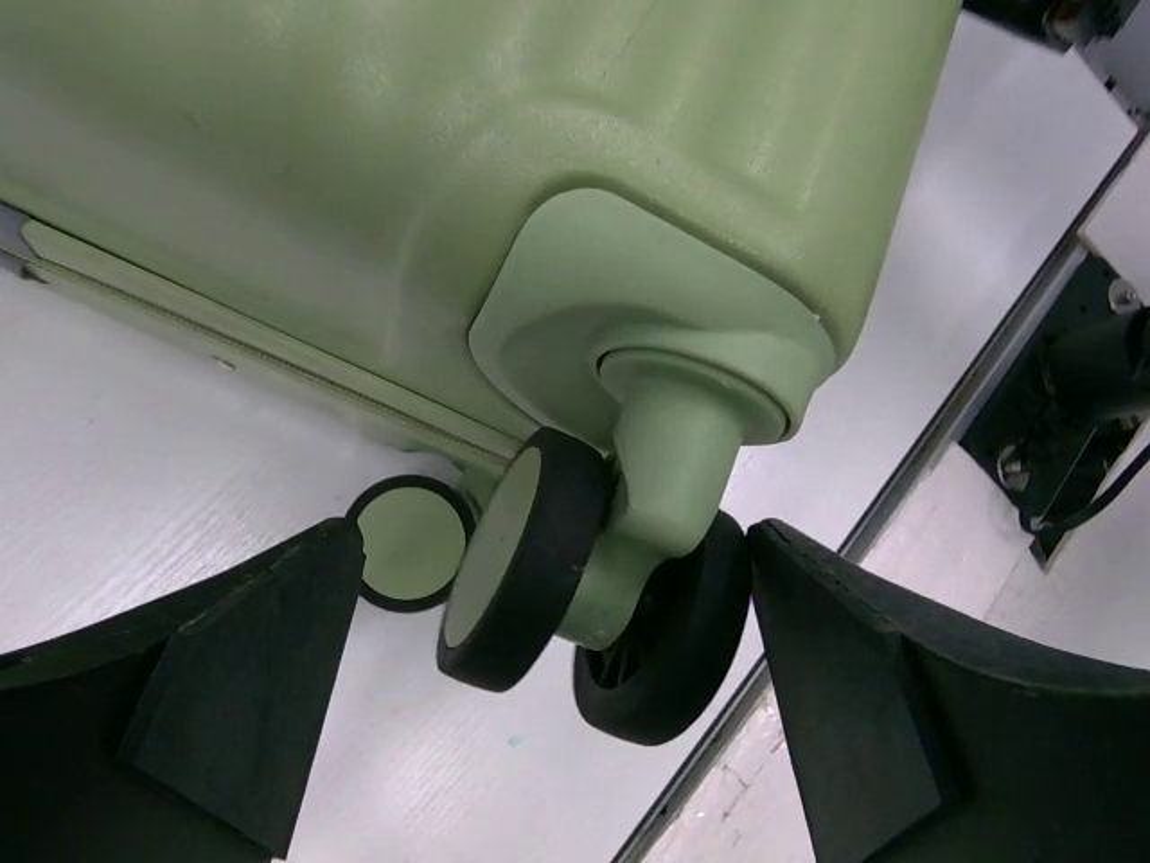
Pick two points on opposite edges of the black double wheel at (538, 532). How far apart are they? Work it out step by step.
Actual size: about 5.0 cm
Edge pixels: (469, 684), (578, 445)
Apparent size = sqrt((578 - 469)^2 + (684 - 445)^2) = 263 px
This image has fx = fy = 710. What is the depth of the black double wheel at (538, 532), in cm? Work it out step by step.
Distance from the camera = focal length * actual size / apparent size = 710 * 5.0 / 263 = 13.5 cm
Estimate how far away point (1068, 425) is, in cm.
46.2
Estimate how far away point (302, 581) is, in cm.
11.7
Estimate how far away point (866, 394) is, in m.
0.426
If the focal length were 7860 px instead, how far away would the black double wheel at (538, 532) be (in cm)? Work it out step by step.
Distance from the camera = focal length * actual size / apparent size = 7860 * 5.0 / 263 = 149.4 cm
